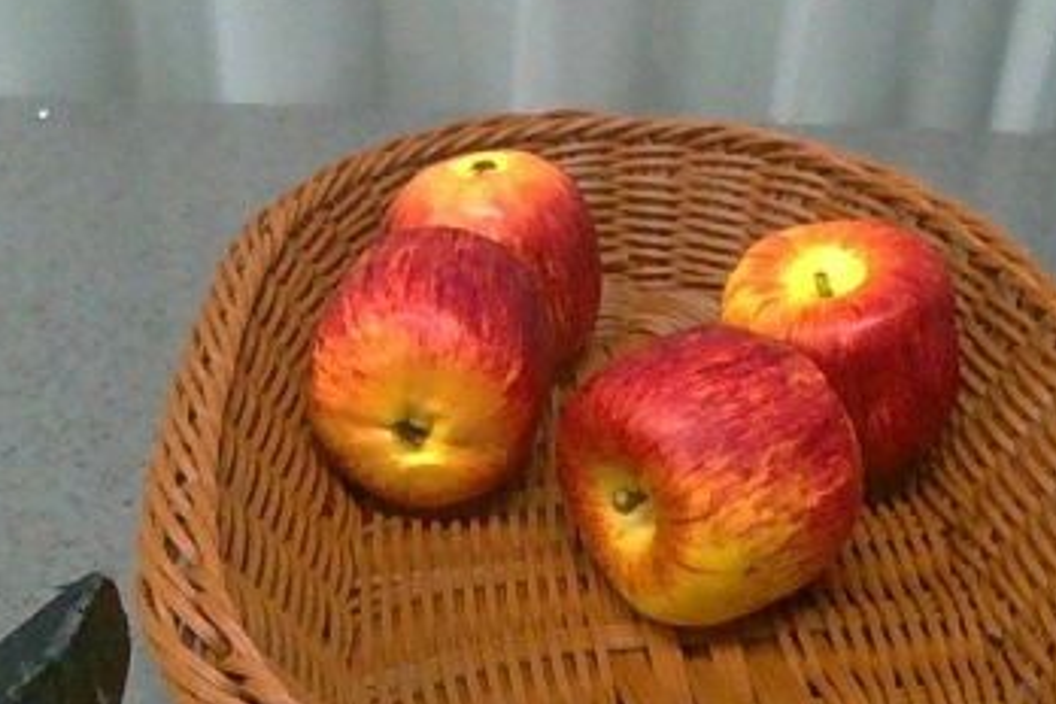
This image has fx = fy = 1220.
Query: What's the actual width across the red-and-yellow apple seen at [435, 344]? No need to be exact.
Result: roughly 60 mm
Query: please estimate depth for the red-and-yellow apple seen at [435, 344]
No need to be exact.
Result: 298 mm from the camera.
